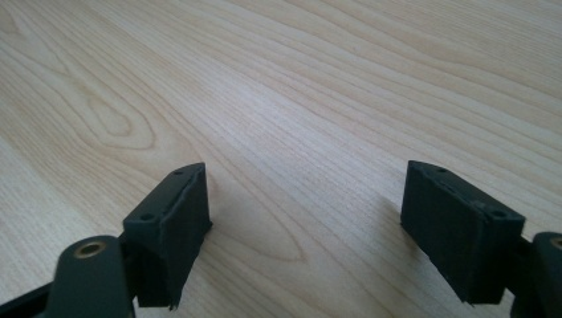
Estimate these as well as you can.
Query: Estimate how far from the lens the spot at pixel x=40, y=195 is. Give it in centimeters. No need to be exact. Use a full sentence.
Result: The spot at pixel x=40, y=195 sits 11 cm from the camera.
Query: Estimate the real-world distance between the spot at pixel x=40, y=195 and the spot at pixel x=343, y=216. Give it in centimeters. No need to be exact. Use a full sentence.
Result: Between the spot at pixel x=40, y=195 and the spot at pixel x=343, y=216, the distance is 12 cm.
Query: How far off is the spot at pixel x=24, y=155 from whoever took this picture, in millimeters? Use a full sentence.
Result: In this image, the depth of the spot at pixel x=24, y=155 is roughly 119 mm.
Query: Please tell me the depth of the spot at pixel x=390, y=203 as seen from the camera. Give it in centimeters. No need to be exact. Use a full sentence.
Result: The spot at pixel x=390, y=203 lies at roughly 11 cm from the camera.
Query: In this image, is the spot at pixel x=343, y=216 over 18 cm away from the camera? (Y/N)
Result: N.
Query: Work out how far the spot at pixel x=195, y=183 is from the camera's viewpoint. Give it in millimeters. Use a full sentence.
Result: Along the camera's viewing axis, the spot at pixel x=195, y=183 is 79 mm out.
